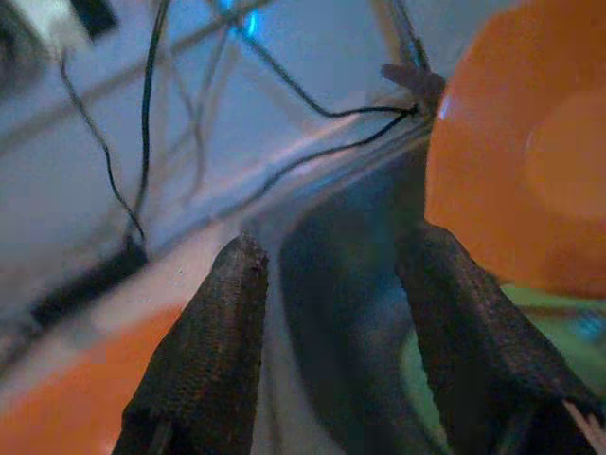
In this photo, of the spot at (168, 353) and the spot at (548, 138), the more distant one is the spot at (548, 138).
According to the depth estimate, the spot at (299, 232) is 39.2 cm from the camera.
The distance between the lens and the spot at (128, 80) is 41.4 cm.
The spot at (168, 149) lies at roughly 46.7 cm from the camera.
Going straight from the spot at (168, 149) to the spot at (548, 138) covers 39.6 cm.
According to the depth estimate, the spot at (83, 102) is 41.5 cm from the camera.
